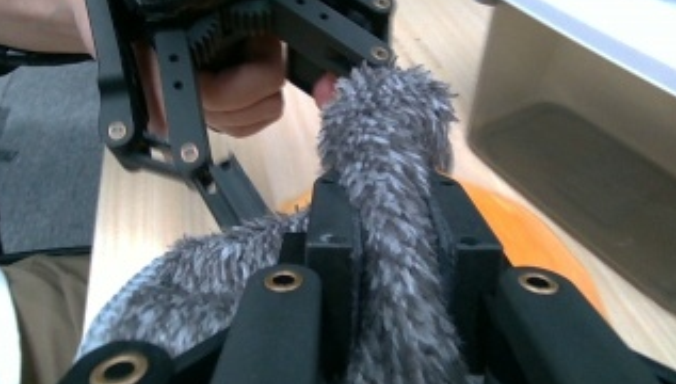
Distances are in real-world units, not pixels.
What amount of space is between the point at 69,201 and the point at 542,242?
1155 millimetres

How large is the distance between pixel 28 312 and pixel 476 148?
33.0cm

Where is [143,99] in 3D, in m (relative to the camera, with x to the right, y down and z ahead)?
(-0.066, -0.032, 0.156)

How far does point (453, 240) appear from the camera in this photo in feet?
0.245

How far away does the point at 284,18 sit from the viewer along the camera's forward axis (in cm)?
16.1

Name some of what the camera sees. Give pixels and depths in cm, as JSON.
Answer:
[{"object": "grey fuzzy cloth", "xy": [380, 118], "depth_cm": 10.1}]

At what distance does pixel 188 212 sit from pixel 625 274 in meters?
0.268

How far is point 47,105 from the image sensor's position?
4.503ft

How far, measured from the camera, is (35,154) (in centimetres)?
123.4

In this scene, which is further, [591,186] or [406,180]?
[591,186]

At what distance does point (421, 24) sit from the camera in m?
0.490

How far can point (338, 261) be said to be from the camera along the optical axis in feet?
0.238

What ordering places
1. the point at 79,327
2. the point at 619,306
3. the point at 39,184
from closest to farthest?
1. the point at 619,306
2. the point at 79,327
3. the point at 39,184

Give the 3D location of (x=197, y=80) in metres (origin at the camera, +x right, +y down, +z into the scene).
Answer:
(-0.047, -0.037, 0.153)

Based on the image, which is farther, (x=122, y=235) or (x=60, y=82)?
(x=60, y=82)

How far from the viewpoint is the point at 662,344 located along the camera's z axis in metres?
0.253

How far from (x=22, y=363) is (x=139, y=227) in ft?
0.379

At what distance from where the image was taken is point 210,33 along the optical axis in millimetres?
161
